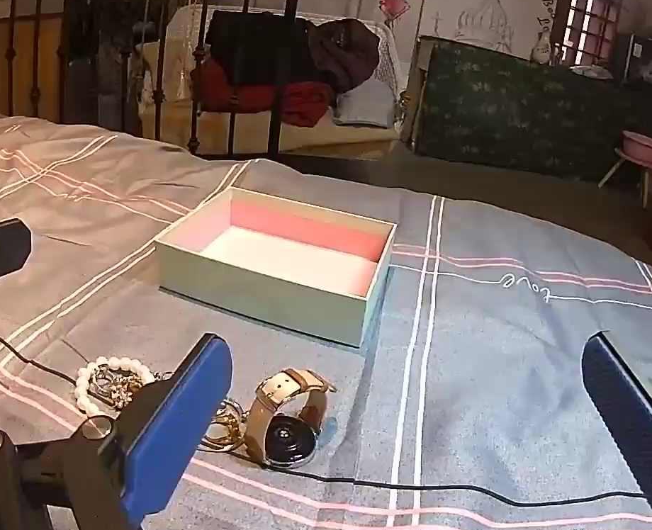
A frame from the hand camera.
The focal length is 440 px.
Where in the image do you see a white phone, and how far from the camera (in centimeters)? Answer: The camera can't see the white phone from here.
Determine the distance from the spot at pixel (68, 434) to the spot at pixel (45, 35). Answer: 126.5 centimeters
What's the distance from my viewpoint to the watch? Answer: 27.0 centimeters
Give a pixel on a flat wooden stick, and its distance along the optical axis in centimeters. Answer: I can't spot any flat wooden stick.
